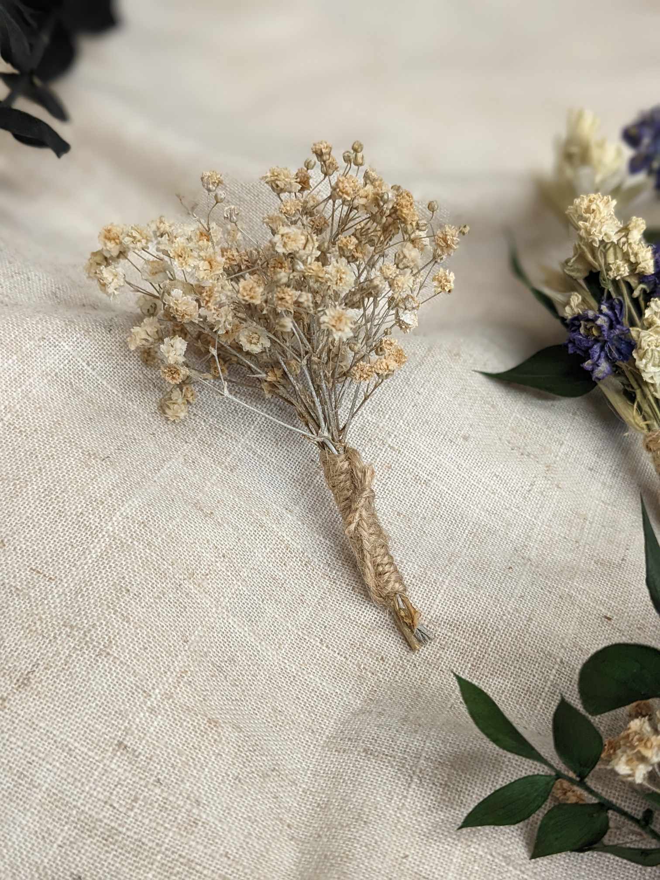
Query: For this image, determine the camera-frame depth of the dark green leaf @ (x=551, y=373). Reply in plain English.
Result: The dark green leaf @ (x=551, y=373) sits about 31.3 centimeters away.
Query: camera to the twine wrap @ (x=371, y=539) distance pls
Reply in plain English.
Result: The twine wrap @ (x=371, y=539) sits about 27.6 centimeters away.
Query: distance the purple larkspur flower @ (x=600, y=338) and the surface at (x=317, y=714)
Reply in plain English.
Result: Roughly 11.1 centimeters.
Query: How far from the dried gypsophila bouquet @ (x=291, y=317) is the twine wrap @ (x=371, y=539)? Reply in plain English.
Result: About 5.3 centimeters, straight-line.
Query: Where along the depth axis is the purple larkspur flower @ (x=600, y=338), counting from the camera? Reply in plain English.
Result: Roughly 29.7 centimeters.
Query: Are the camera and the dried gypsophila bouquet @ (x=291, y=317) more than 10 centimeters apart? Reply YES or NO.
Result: YES
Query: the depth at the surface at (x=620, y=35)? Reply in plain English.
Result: The camera is 41.9 centimeters from the surface at (x=620, y=35).
